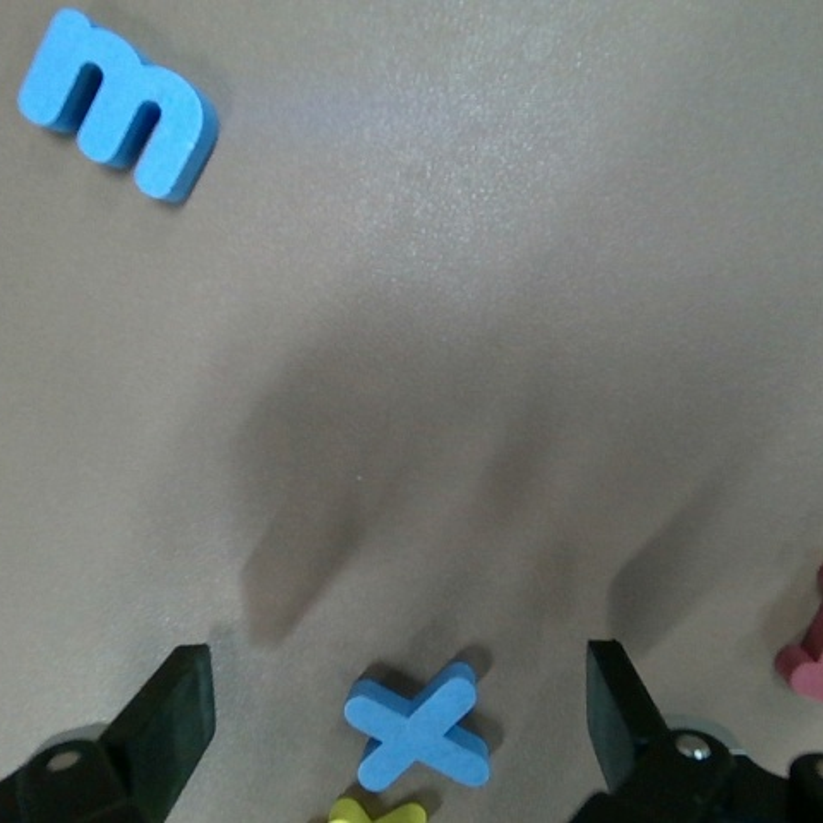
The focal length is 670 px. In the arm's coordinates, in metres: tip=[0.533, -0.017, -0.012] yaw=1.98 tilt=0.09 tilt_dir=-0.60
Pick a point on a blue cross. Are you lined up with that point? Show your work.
Blue cross: at (415, 729)
Where the gripper would land: (400, 655)
Error right in the picture ≈ 0.006 m
Error up in the picture ≈ -0.012 m
Picture right, in the arm's axes = (cos(yaw), sin(yaw)) = (cos(1.98), sin(1.98)) = (-0.398, 0.917)
Picture up, in the arm's axes = (-sin(yaw), cos(yaw)) = (-0.917, -0.398)
Move = error right · picture right + error up · picture up = 0.006 · (-0.398, 0.917) + (-0.012) · (-0.917, -0.398) = (0.009, 0.010) m
Target = tip + move = (0.533, -0.017) + (0.009, 0.010) = (0.542, -0.007) m
Distance to move = √(0.009² + 0.010²) = 0.013 m
Lined up (within 0.02 m)? 0.013 < 0.02, so yes
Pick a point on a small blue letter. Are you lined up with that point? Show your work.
Small blue letter: at (91, 86)
Where the gripper would land: (400, 655)
Error right in the picture ≈ -0.061 m
Error up in the picture ≈ 0.131 m
Picture right, in the arm's axes = (cos(yaw), sin(yaw)) = (cos(1.98), sin(1.98)) = (-0.398, 0.917)
Picture up, in the arm's axes = (-sin(yaw), cos(yaw)) = (-0.917, -0.398)
Move = error right · picture right + error up · picture up = -0.061 · (-0.398, 0.917) + 0.131 · (-0.917, -0.398) = (-0.096, -0.108) m
Target = tip + move = (0.533, -0.017) + (-0.096, -0.108) = (0.437, -0.125) m
Distance to move = √((-0.096)² + (-0.108)²) = 0.144 m
Lined up (within 0.02 m)? 0.144 ≥ 0.02, so no
